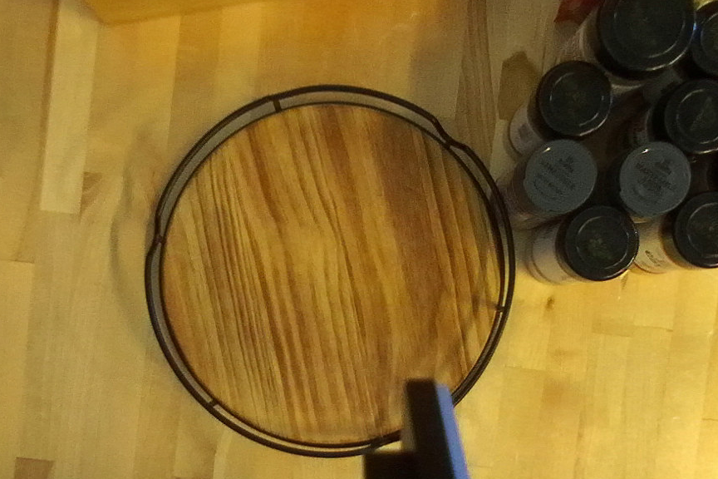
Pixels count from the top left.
Any idea how wide the black-lidded spice jar seen at x=580, y=246 is? Use cm. Just the number.
3.9
Let me know the depth of the black-lidded spice jar seen at x=580, y=246. Use cm. Just the number.
50.0
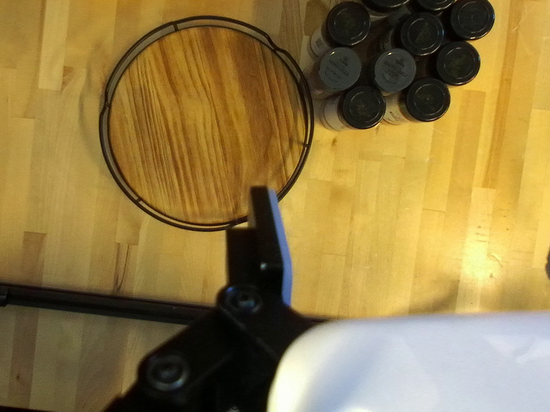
Let me know the depth of the black-lidded spice jar seen at x=351, y=111. Use cm. Just the number.
50.0
